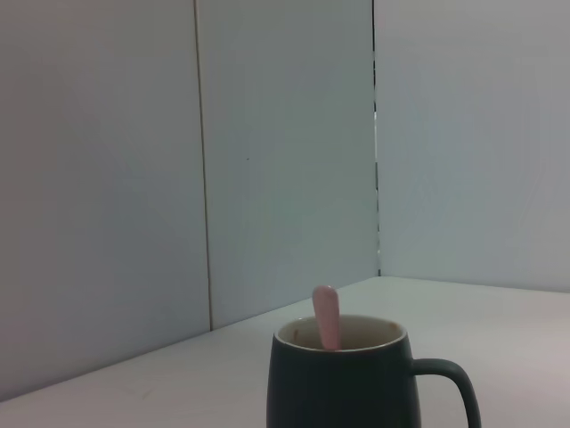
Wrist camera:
Q1. Between the spot at x=240, y=400 and the cup at x=343, y=380, which is nearer the lens?
A1. The cup at x=343, y=380.

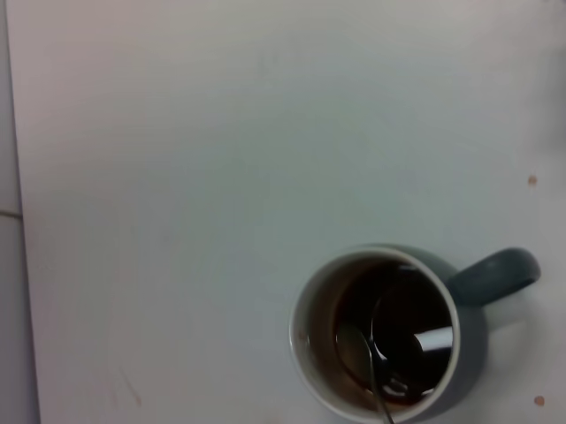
Q2. Between the spot at x=332, y=12 and the cup at x=376, y=331, which is nearer the lens?
A2. The cup at x=376, y=331.

